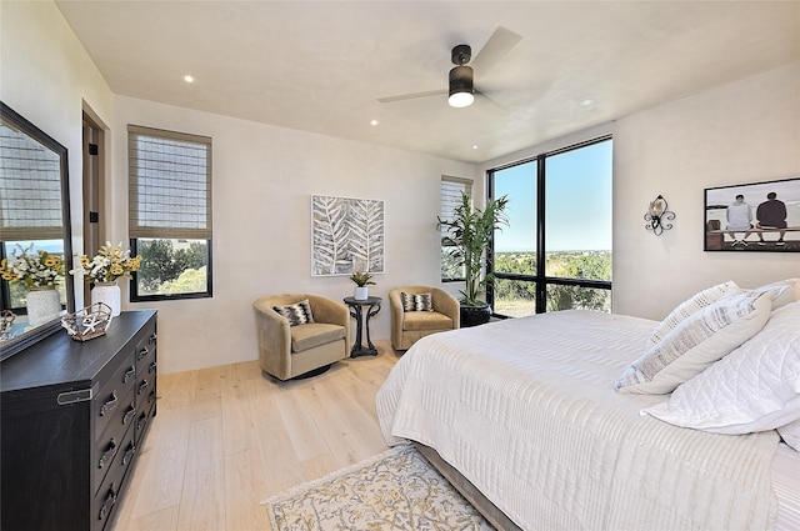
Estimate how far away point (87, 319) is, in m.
1.657
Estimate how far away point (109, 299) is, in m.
2.094
